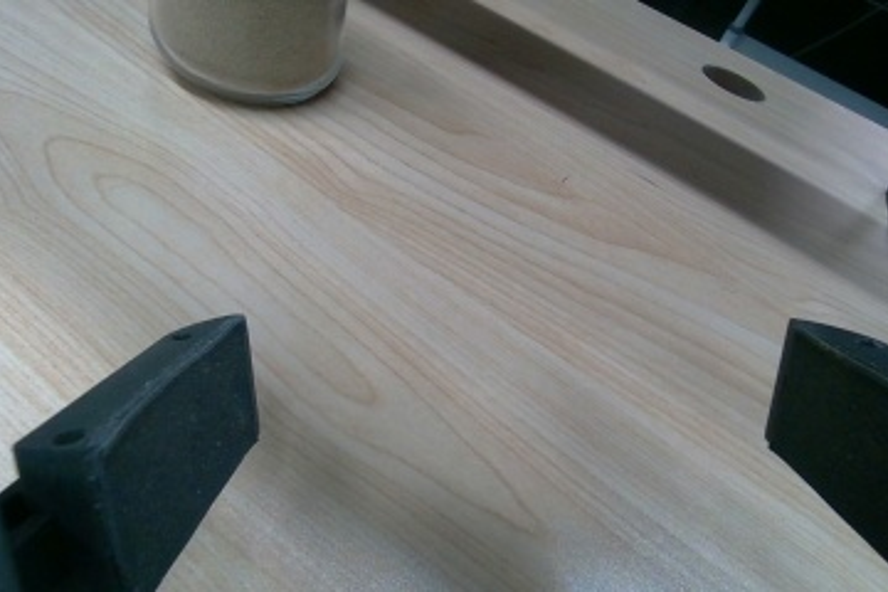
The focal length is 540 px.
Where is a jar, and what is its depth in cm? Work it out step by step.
Location: (247, 45)
Edge pixels: (164, 53), (339, 53)
Apparent span = 339 - 164 = 175 px
Physical span ≈ 3.8 cm
Distance from the camera = focal length · physical span / apparent span = 540 · 3.8 / 175 = 11.7 cm
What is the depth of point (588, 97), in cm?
17.9
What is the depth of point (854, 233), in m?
0.166
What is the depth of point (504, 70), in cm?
17.5
